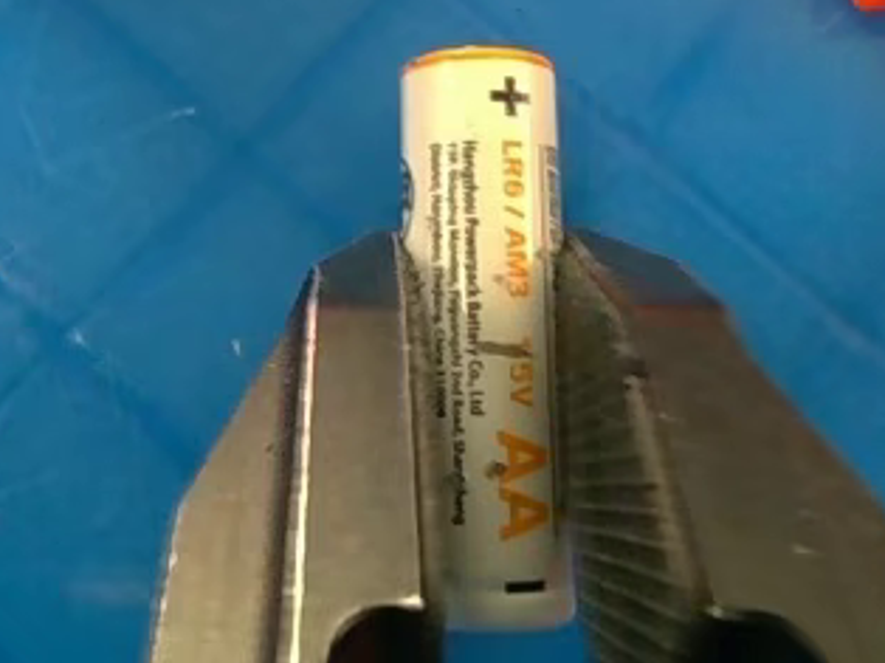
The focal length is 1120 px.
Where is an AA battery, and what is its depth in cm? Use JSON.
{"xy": [480, 317], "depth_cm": 9.1}
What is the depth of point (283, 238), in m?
0.12
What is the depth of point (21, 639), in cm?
10.6
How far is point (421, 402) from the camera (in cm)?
7.4
